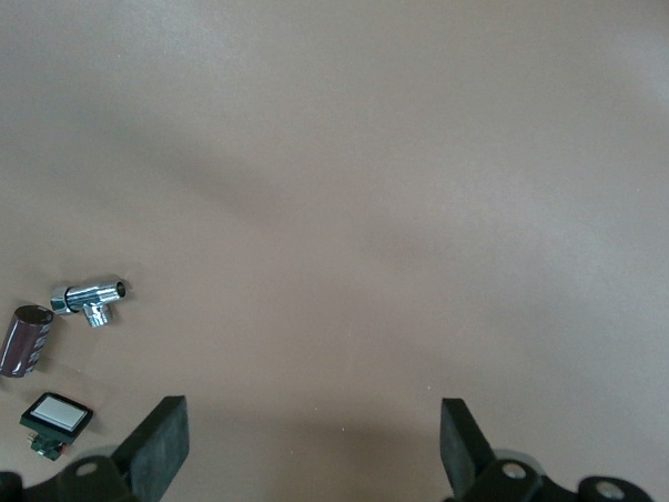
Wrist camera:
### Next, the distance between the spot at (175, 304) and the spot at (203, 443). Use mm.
roughly 152 mm

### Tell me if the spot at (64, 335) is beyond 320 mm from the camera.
yes

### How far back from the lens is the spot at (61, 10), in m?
roughly 0.338 m

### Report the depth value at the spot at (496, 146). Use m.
roughly 0.362 m

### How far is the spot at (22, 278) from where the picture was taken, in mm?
roughly 392 mm

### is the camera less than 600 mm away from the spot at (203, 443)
yes

